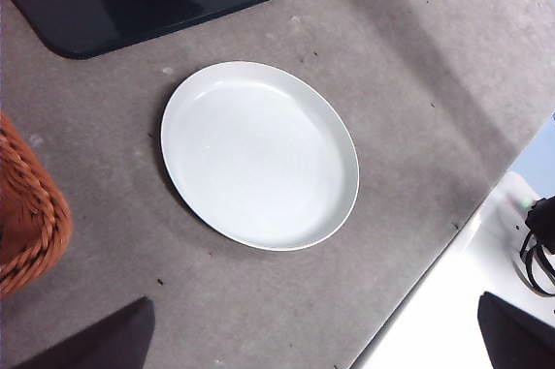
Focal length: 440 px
Input: Along the line the hand is pointing, how far ahead of the fingertips does the plate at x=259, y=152 lie?
[1] 46.6 centimeters
[2] 29.0 centimeters
Output: 2
Input: Tell me whether the wicker basket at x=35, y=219 is left or right of the end effector.
[1] right
[2] left
Output: 2
Input: Please report the left/right offset of the plate from the gripper.
[1] right 5.5 centimeters
[2] left 5.5 centimeters
Output: 2
Input: 6.8 centimeters forward along the gripper axis — would that still leave it short of the wicker basket?
[1] No
[2] Yes
Output: 2
